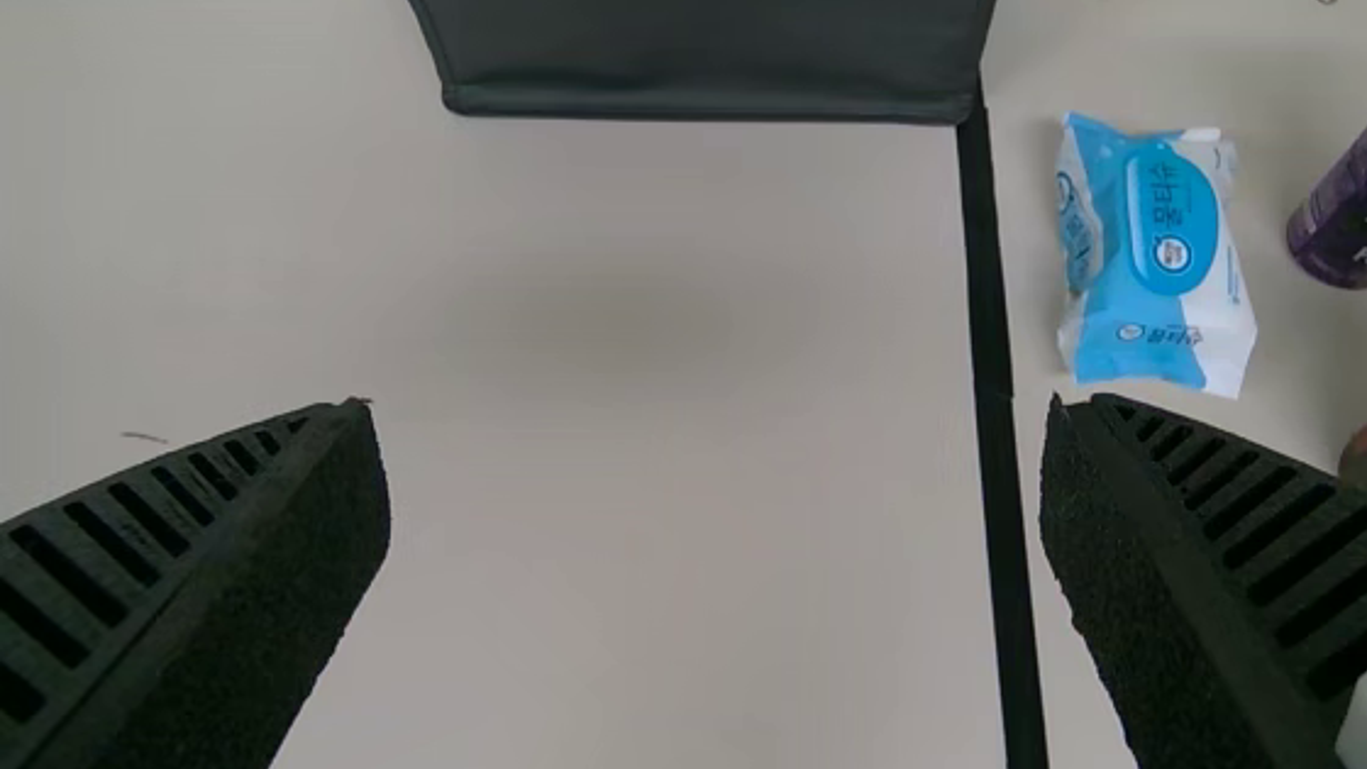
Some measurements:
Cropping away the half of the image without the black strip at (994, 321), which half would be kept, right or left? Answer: right
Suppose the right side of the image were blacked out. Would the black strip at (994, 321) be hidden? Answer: yes
